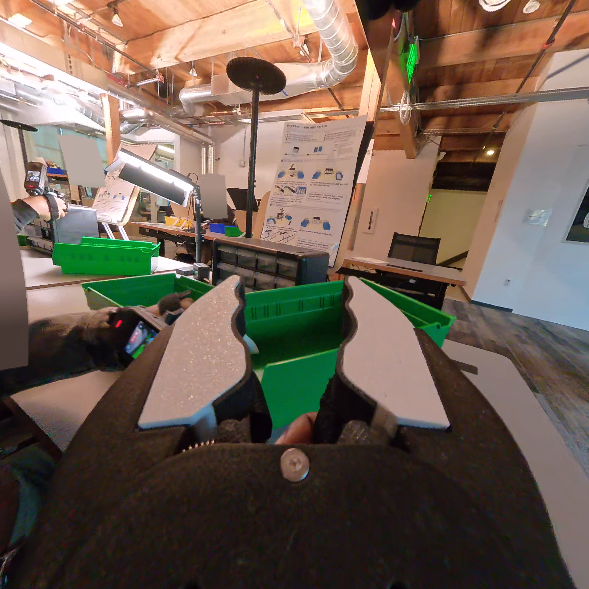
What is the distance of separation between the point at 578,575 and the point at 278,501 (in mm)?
402

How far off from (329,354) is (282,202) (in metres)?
0.670

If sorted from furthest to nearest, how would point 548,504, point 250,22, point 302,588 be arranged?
point 250,22
point 548,504
point 302,588

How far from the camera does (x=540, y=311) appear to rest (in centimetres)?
375.7

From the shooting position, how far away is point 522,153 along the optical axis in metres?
3.547

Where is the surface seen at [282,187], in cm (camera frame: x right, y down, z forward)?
(-3.8, -35.5, 81.9)

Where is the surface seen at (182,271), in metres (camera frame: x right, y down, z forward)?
(-0.470, -0.095, 1.037)

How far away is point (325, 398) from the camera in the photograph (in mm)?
283

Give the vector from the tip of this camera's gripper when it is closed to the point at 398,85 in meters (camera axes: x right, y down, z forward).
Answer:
(1.378, -2.750, 3.116)

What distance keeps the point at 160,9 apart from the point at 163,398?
17.375 feet

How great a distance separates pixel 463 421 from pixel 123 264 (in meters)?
1.073

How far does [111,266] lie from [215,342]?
102.6 cm

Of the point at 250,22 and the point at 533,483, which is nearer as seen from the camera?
the point at 533,483

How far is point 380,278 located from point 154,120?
17.580 ft

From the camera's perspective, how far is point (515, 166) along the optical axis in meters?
3.664

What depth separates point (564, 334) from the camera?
3266 mm

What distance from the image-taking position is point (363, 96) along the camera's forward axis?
259.9cm

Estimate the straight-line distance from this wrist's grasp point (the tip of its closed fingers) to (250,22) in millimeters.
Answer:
4422

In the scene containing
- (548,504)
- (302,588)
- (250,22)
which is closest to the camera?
(302,588)

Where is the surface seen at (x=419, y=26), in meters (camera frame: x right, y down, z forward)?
(1.535, -3.285, 3.026)

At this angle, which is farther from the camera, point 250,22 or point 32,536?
point 250,22

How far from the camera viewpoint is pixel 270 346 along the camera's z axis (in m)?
0.447

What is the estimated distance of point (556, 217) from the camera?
11.483 feet

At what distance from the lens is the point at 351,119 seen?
71.0cm

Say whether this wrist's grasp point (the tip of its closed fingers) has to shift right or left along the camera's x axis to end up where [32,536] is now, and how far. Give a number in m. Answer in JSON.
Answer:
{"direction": "left", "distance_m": 0.046}

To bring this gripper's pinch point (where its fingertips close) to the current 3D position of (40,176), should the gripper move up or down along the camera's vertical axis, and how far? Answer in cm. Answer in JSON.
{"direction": "up", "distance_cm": 40.1}

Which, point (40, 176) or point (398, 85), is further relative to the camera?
point (398, 85)
